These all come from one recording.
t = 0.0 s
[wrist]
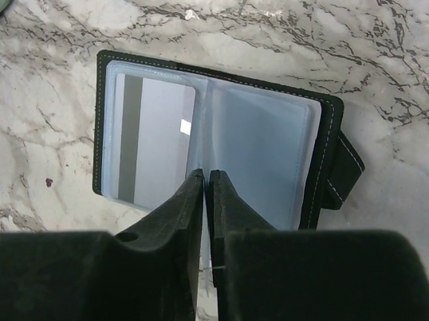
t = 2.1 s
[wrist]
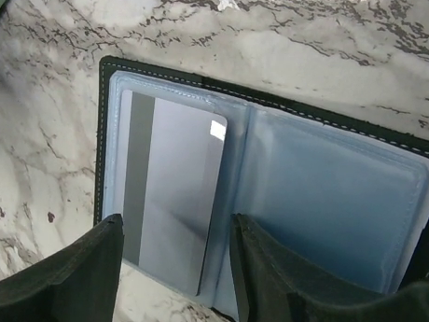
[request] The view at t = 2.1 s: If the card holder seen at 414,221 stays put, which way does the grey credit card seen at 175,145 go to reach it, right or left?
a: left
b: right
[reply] b
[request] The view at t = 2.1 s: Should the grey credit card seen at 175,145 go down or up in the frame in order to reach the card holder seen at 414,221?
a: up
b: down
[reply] b
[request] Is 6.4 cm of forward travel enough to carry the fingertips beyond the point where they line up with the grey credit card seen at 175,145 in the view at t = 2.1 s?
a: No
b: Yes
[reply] b
